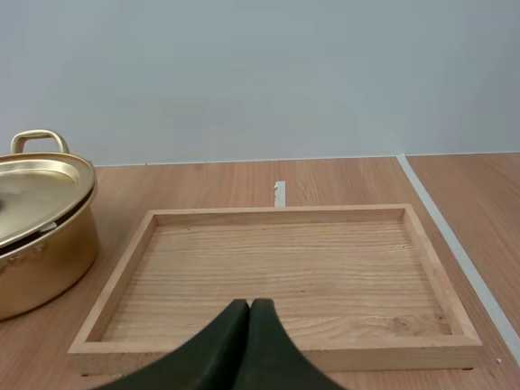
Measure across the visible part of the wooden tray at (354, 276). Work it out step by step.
Actual span ≈ 26.0 cm
Edges: (101, 294), (452, 286)
Apparent span = √((452 − 101)² + (294 − 286)²) = 351 px
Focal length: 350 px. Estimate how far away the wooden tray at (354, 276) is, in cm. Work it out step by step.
Depth = focal length × actual span / apparent span = 350 × 26.0 / 351 = 25.9 cm
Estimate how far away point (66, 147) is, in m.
0.348
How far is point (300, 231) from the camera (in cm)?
33.4
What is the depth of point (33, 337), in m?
0.256
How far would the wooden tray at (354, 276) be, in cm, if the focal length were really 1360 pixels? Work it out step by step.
Depth = focal length × actual span / apparent span = 1360 × 26.0 / 351 = 100.7 cm
